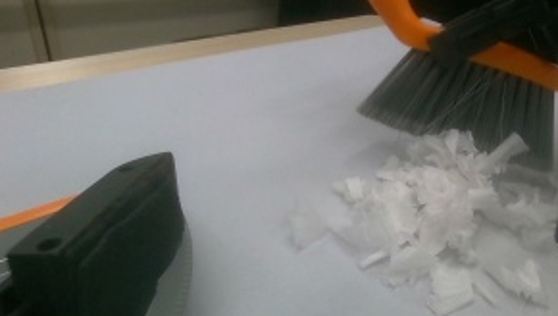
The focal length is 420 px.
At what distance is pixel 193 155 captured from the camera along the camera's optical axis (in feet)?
0.992

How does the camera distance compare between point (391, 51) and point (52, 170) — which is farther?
point (391, 51)

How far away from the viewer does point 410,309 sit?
0.667 ft

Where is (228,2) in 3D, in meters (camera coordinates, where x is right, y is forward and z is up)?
(-0.202, 1.698, 0.627)

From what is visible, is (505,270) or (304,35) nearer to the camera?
(505,270)

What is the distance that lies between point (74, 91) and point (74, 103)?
21mm

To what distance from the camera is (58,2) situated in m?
1.353

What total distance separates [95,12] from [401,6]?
140.9 centimetres

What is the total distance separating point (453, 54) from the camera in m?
0.251

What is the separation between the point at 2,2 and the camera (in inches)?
49.43

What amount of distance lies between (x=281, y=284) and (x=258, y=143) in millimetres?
131

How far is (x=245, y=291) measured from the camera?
8.25 inches

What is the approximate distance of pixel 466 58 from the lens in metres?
0.249

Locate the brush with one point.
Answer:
(458, 93)

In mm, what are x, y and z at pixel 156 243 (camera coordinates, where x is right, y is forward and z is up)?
(-22, 81, -16)

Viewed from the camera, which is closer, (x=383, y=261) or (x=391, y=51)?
(x=383, y=261)

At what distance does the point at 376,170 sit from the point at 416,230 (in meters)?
0.067

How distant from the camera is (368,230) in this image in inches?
9.42
